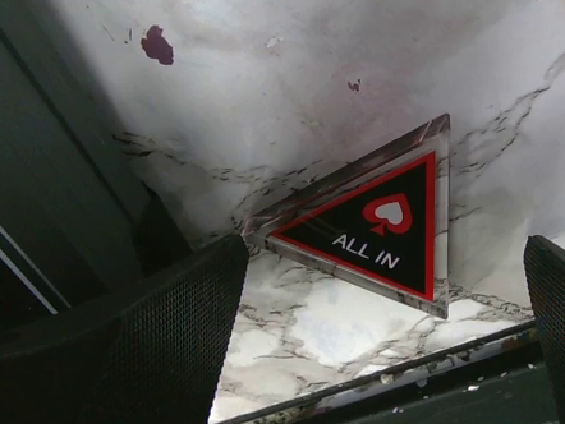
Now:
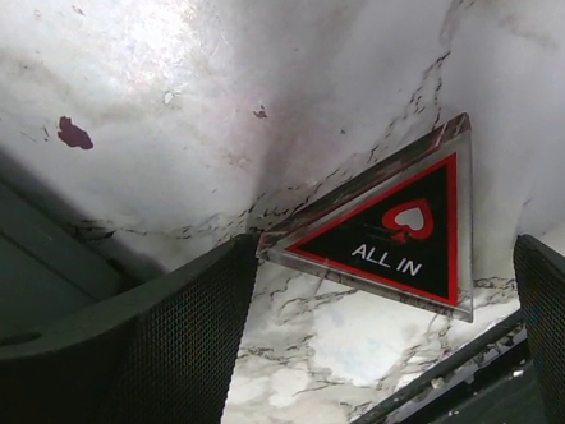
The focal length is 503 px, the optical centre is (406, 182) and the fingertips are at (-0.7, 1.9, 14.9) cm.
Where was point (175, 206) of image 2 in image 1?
[227, 146]
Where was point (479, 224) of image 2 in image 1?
[500, 246]
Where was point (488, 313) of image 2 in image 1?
[474, 327]
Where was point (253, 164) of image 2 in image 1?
[324, 129]
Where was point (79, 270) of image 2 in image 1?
[120, 182]
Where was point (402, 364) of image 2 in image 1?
[373, 354]
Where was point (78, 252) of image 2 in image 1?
[121, 163]
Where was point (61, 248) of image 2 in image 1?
[110, 154]
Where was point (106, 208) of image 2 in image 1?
[155, 127]
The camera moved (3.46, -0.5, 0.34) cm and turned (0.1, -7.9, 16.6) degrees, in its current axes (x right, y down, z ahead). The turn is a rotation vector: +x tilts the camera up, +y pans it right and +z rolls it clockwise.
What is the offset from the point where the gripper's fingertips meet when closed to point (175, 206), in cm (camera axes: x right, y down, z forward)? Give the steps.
Same point in image 1: (227, 146)
Lens distortion: small
Without the rotation = (227, 146) rotated by (-0.1, 7.9, -16.6) degrees = (299, 189)
Disparity in x = 299 − 175 = 124 px
Pixels from centre = 299 − 406 = -107 px
Depth = (focal length × move right − pixels from centre × move ahead) / disparity = (503 × 3.46 − (-107) × 0.34) / 124 = (1740.38 − (-36.38)) / 124 = 1776.76 / 124 = 14.3 cm
Right of the camera = (x − centre x) × depth / focal length = (175 − 406) × 14.3 / 503 = -6.6 cm
Down from the camera = (y − centre y) × depth / focal length = (206 − 182) × 14.3 / 503 = 0.7 cm
Offset = (right, down, depth) − fingertips = (-6.6, 0.7, 14.3) − (-0.7, 1.9, 14.9) = (-5.9, -1.2, -0.6) cm
Is that point where the fingertips would close? no
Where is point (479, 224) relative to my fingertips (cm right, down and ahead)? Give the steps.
Same point in image 1: (500, 246)
Lens distortion: small
Without the rotation = (500, 246) rotated by (-0.1, 7.9, -16.6) degrees = (589, 208)
Disparity in x = 589 − 479 = 110 px
Pixels from centre = 589 − 406 = 183 px
Depth = (focal length × move right − pixels from centre × move ahead) / disparity = (503 × 3.46 − 183 × 0.34) / 110 = (1740.38 − 62.22) / 110 = 1678.16 / 110 = 15.3 cm
Right of the camera = (x − centre x) × depth / focal length = (479 − 406) × 15.3 / 503 = 2.2 cm
Down from the camera = (y − centre y) × depth / focal length = (224 − 182) × 15.3 / 503 = 1.3 cm
Offset = (right, down, depth) − fingertips = (2.2, 1.3, 15.3) − (-0.7, 1.9, 14.9) = (2.9, -0.6, 0.4) cm
Is that point where the fingertips would close? maybe
